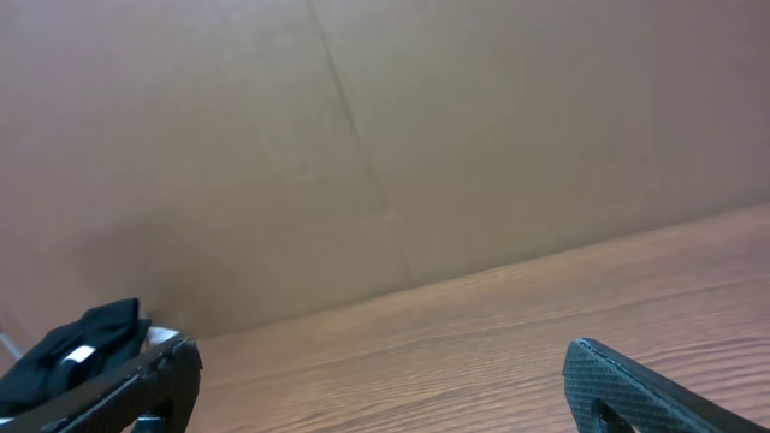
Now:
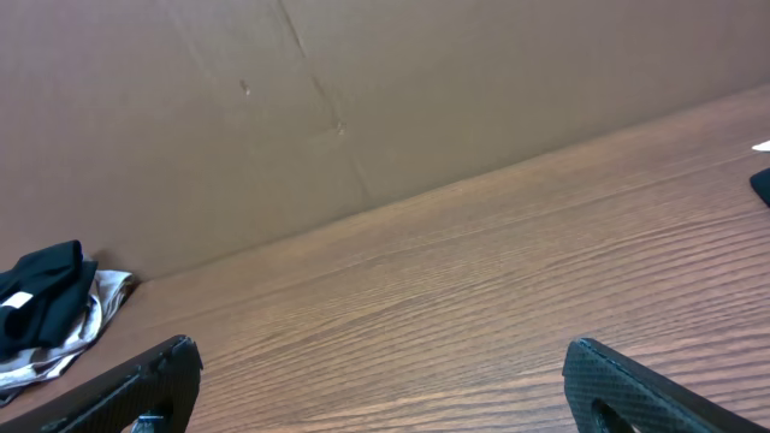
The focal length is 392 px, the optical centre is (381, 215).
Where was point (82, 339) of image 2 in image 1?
hidden
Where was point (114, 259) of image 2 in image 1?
[166, 317]
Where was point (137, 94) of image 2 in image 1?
[210, 172]
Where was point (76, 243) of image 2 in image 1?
[135, 301]
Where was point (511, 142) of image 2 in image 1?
[553, 232]
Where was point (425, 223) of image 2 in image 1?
[466, 308]
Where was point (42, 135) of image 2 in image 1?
[124, 202]
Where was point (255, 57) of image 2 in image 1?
[317, 145]
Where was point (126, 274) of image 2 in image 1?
[174, 333]
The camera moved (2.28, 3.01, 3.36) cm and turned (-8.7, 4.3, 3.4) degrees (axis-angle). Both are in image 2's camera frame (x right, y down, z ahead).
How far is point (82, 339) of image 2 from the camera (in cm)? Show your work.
In image 1: hidden, so can't triangulate
Estimated depth ~ 57.9 cm
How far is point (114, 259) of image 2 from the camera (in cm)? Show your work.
In image 1: (166, 317)
Lens distortion: small
Corrected for the turn = (166, 317) rotated by (8.7, -4.3, -3.4) degrees = (138, 272)
Disparity in x = 138 - 114 = 24 px
Pixels from centre = 138 - 381 = -243 px
Depth = (focal length * move right - pixels from centre * move ahead) / disparity = (392 * 2.28 - (-243) * 3.36) / 24 = (893.76 - (-816.48)) / 24 = 1710.24 / 24 = 71.3 cm
